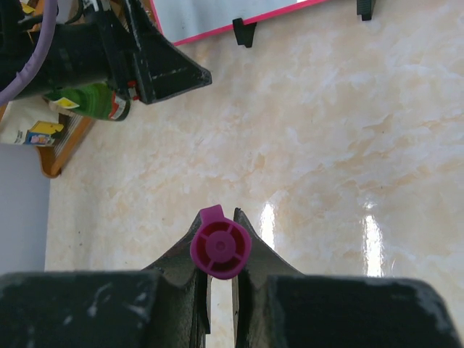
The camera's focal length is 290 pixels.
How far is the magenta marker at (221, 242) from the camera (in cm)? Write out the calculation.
Actual size ≈ 1.5 cm
Endpoints: (213, 275), (228, 219)
Size in the image = sqrt((228 - 213)^2 + (275 - 219)^2) = 58 px
Distance from the camera = focal length * actual size / size in the image = 290 * 1.5 / 58 = 7.5 cm
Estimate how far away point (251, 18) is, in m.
0.34
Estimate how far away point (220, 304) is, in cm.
37.6
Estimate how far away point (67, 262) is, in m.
0.67
